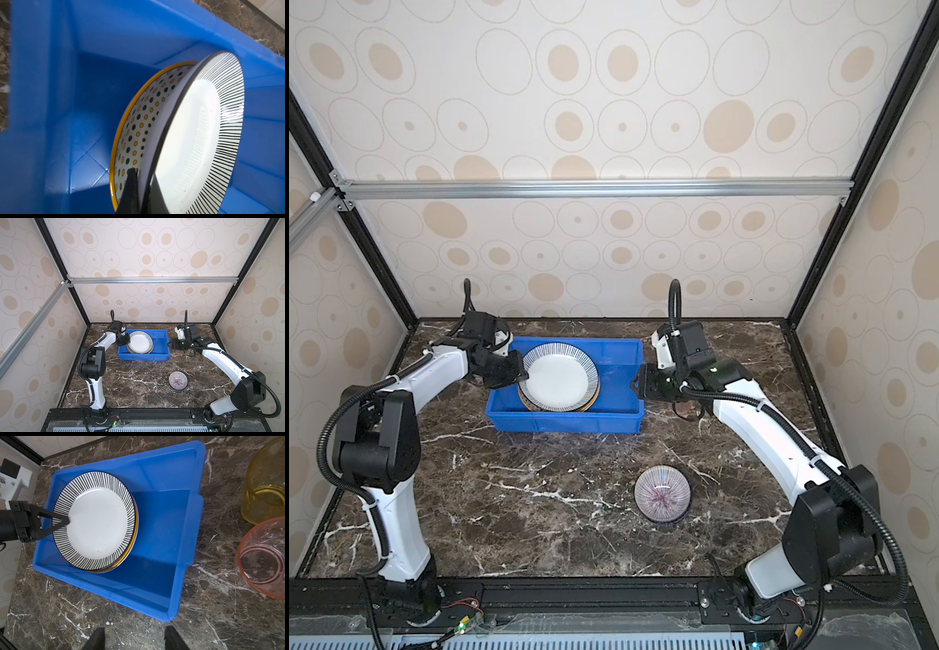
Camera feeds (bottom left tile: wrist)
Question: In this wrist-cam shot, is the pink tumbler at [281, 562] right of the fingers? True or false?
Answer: True

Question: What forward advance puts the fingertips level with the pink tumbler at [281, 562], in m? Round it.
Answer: 0.12 m

